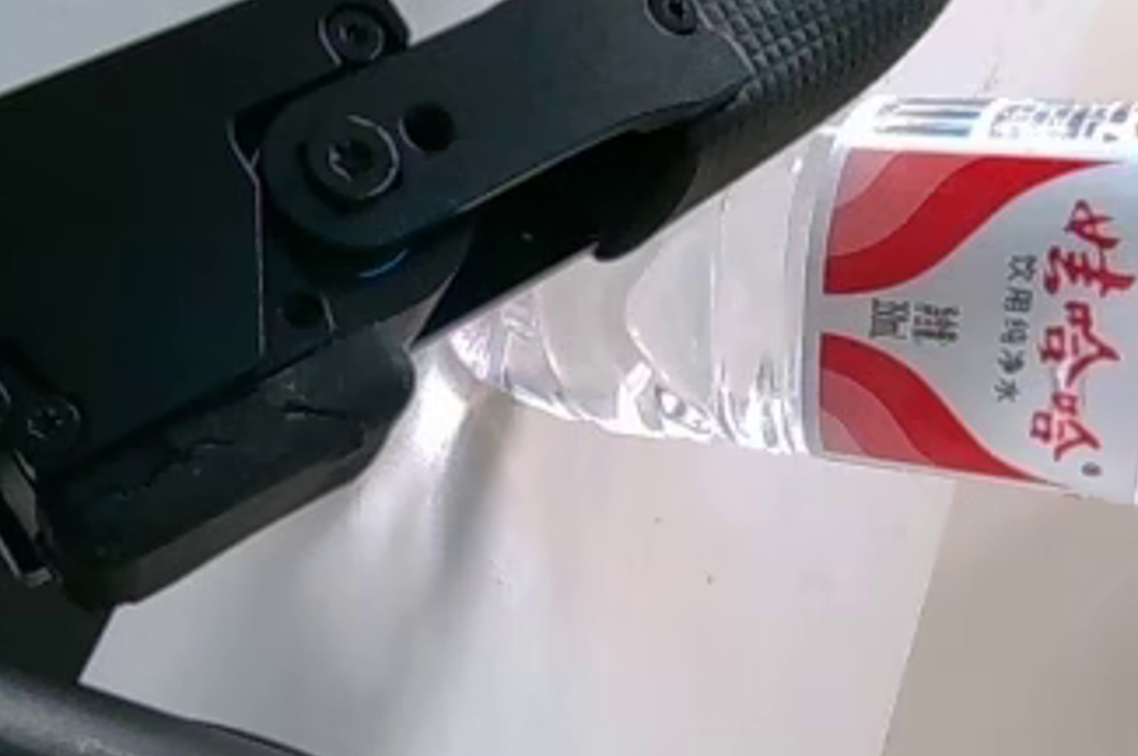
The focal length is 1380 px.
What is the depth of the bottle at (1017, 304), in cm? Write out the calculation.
Physical span ≈ 5.2 cm
Opposite edges: (1012, 476), (1023, 102)
Span in pixels = √((1023 - 1012)² + (476 - 102)²) = 374 px
Distance = focal length × physical span / span in pixels = 1380 × 5.2 / 374 = 19.2 cm
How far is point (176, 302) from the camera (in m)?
0.077
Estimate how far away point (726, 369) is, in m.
0.218
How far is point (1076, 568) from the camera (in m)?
0.799
